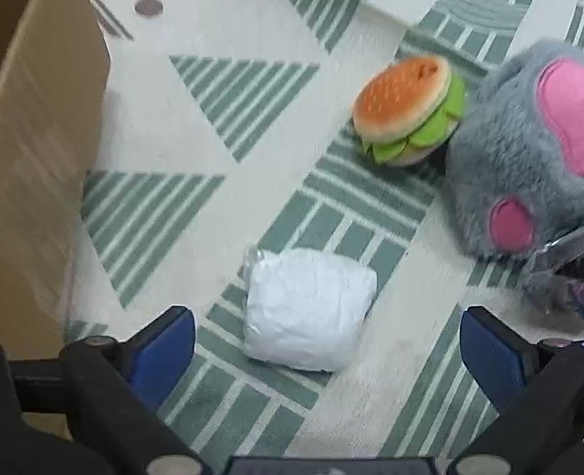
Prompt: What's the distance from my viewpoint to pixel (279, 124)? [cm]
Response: About 24.8 centimeters.

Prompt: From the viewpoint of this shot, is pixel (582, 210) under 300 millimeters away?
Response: yep

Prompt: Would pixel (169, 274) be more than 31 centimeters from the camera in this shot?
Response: nope

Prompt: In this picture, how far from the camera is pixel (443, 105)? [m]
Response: Roughly 0.207 meters.

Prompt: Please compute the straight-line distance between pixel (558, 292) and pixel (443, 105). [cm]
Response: ~8.9 centimeters

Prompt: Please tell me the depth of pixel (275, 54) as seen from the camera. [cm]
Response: 26.6 centimeters or so.

